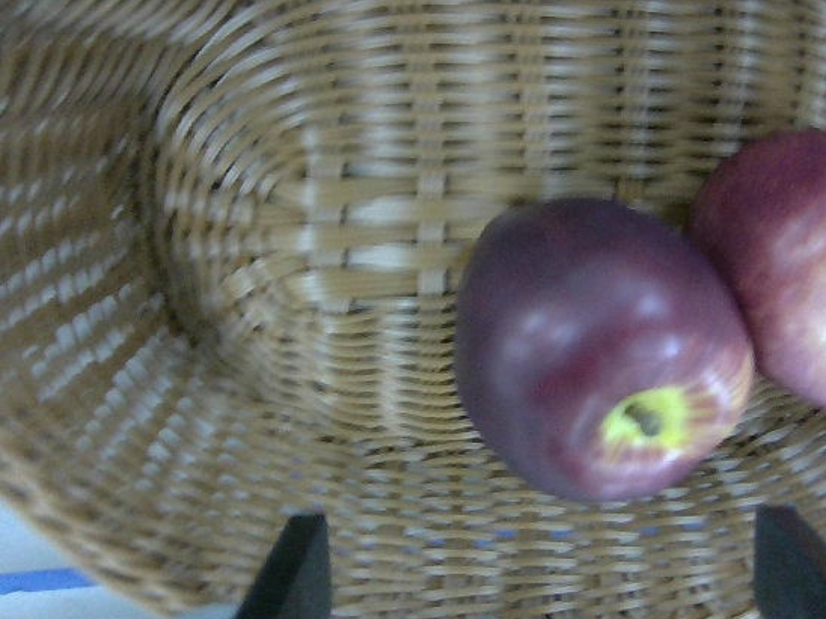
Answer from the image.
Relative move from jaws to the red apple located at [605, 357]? 1.6 centimeters to the right / 3.9 centimeters up / 0.5 centimeters forward
